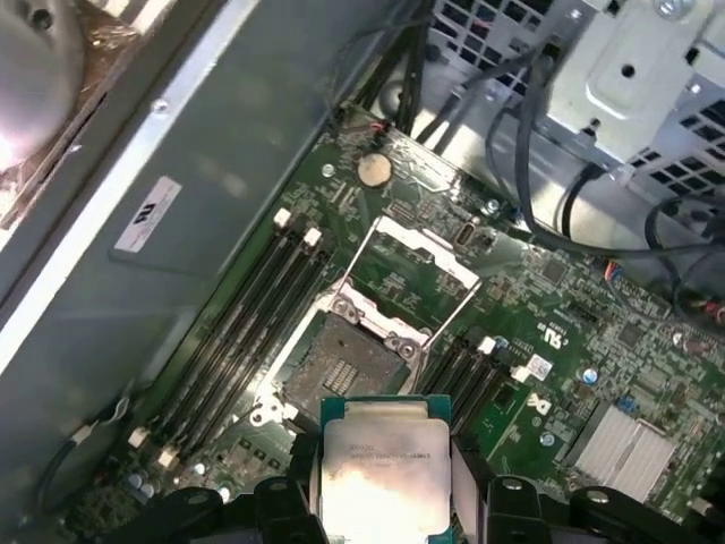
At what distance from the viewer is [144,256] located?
0.174m

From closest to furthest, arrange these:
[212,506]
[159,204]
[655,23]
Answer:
[212,506]
[159,204]
[655,23]

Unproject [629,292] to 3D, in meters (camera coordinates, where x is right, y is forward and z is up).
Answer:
(0.161, 0.266, -0.009)

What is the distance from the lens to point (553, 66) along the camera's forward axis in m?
0.207

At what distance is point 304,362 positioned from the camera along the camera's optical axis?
0.261 m

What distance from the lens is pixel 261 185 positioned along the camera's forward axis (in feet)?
0.797

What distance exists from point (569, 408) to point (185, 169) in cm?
23.9

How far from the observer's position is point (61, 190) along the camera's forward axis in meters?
0.120

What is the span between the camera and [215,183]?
192 millimetres

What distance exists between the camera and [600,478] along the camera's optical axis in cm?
25.1

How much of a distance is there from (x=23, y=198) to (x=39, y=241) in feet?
0.726

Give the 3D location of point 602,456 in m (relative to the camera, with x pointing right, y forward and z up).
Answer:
(0.137, 0.252, -0.101)

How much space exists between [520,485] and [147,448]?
21.3cm

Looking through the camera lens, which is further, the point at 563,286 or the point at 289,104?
the point at 563,286

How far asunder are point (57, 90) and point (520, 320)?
0.314 metres

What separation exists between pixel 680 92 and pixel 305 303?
208 mm

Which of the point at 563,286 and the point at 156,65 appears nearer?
the point at 156,65

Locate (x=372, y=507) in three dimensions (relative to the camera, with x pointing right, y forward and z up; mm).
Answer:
(4, 150, -77)

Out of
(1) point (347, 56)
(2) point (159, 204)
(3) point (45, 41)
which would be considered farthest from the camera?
(3) point (45, 41)

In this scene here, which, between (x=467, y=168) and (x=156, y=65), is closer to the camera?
(x=156, y=65)

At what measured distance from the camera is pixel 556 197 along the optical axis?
0.928ft

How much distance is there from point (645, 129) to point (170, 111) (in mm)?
186

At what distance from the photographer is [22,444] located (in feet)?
0.576
